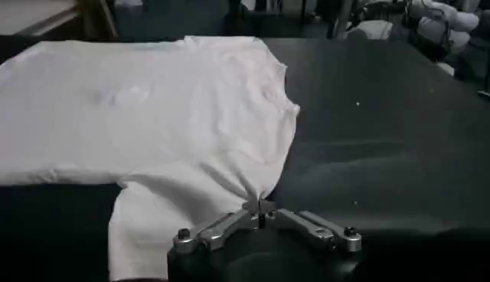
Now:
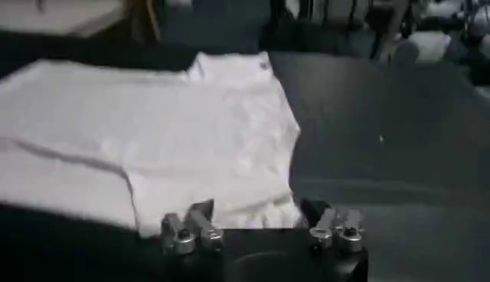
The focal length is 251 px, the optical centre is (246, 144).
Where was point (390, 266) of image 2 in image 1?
[379, 185]
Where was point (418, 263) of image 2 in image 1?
[400, 179]
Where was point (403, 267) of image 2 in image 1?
[389, 184]
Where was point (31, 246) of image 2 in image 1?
[21, 220]
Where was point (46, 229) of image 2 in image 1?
[34, 203]
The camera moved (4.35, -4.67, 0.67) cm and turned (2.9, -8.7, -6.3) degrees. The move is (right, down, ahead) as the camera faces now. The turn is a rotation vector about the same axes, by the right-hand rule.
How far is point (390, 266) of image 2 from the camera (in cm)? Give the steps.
In image 1: (379, 185)
Lens distortion: small
With the camera's turn undone = (379, 185) rotated by (-2.9, 8.7, 6.3) degrees = (428, 221)
Disparity in y = 221 - 266 = -45 px
Pixels from centre = 221 - 144 = 77 px
Depth = (focal length * move down - pixels from centre * move ahead) / disparity = (251 * (-4.67) - 77 * 0.67) / (-45) = (-1172.17 - 51.59) / (-45) = -1223.76 / (-45) = 27.2 cm
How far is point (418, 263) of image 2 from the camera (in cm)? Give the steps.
In image 1: (400, 179)
Lens distortion: small
With the camera's turn undone = (400, 179) rotated by (-2.9, 8.7, 6.3) degrees = (454, 218)
Disparity in y = 218 - 263 = -45 px
Pixels from centre = 218 - 144 = 74 px
Depth = (focal length * move down - pixels from centre * move ahead) / disparity = (251 * (-4.67) - 74 * 0.67) / (-45) = (-1172.17 - 49.58) / (-45) = -1221.75 / (-45) = 27.1 cm
